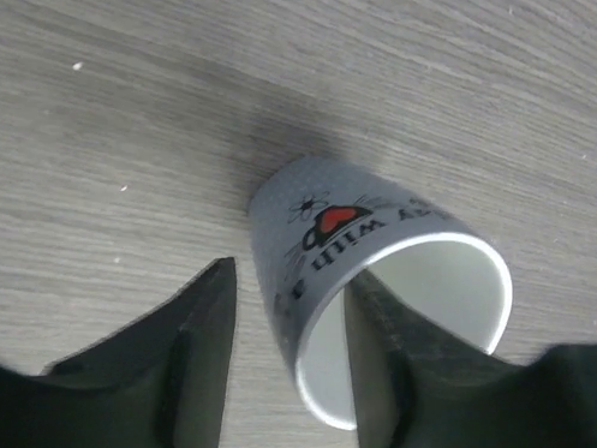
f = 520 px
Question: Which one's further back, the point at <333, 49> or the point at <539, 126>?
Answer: point at <539, 126>

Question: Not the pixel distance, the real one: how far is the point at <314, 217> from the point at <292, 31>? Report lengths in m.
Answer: 0.073

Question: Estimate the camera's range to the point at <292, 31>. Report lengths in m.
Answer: 0.184

